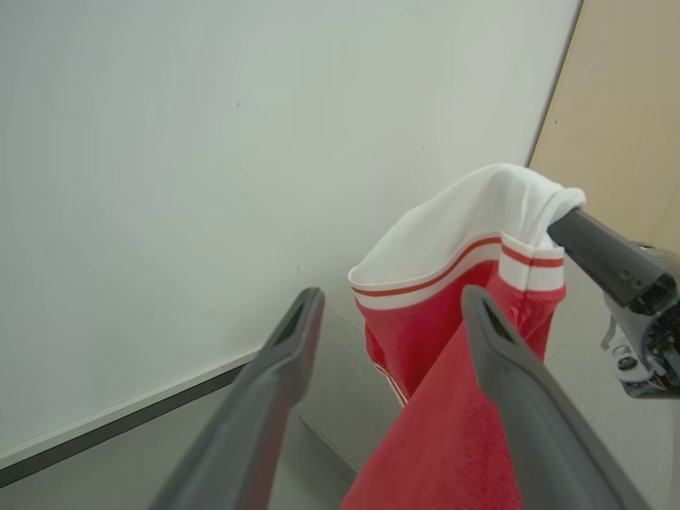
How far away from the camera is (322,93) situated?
2.317 ft

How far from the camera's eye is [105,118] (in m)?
0.500

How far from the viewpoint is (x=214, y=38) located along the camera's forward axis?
0.548 meters

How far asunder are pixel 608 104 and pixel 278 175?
1.342 metres

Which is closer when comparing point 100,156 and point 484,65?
point 100,156

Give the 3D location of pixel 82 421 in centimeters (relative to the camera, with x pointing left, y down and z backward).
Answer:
(44.5, 28.8, -62.4)

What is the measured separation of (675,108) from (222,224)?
1.526 m

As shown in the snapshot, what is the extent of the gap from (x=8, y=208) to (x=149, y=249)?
17.7 cm

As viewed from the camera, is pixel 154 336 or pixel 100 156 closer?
pixel 100 156

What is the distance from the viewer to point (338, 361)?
20.88 inches

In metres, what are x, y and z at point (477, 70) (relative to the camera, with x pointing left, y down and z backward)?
(-0.420, -0.569, -1.028)

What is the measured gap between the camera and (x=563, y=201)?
0.146 metres

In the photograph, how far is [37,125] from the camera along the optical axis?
1.499ft

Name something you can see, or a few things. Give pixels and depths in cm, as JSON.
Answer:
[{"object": "clothing", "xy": [455, 234], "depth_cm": 17.9}, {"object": "beige panel", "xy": [676, 107], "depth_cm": 105.8}]

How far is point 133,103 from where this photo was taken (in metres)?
0.514

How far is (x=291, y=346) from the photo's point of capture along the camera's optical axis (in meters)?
0.091

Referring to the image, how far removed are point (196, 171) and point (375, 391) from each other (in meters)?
0.454

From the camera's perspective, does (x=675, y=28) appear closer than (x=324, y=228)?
No
